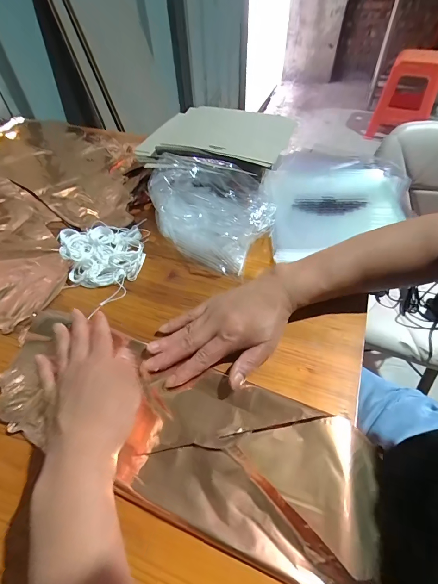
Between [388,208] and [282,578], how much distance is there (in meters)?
0.49

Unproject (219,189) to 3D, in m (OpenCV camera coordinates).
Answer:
(0.000, -0.160, 0.475)

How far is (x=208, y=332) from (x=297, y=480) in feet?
0.51

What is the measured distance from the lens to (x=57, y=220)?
1.648 ft

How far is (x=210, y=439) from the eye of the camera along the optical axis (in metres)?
0.28

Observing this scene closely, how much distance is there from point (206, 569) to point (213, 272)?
0.996ft

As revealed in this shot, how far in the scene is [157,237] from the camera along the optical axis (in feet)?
1.55

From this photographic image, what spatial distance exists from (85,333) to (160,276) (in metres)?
0.13

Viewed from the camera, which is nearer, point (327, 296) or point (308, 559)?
point (308, 559)

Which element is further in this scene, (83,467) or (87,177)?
(87,177)

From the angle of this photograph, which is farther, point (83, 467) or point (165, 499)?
point (165, 499)

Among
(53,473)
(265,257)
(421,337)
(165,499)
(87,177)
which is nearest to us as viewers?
(53,473)

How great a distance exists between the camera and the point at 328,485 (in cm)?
25.7

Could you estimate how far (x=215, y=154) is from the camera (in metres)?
0.48

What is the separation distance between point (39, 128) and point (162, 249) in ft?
1.85

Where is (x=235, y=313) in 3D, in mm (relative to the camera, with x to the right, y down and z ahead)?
(18, 23, 327)

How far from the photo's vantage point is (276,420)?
0.29 metres

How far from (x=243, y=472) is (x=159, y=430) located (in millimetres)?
86

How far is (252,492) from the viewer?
0.25 m

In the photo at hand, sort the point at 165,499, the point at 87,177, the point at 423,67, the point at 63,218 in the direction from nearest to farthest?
the point at 165,499, the point at 63,218, the point at 87,177, the point at 423,67

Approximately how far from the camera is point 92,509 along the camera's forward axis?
196 millimetres

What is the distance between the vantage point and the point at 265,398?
303 mm

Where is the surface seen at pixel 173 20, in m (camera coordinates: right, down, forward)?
(-0.208, -1.251, 1.401)
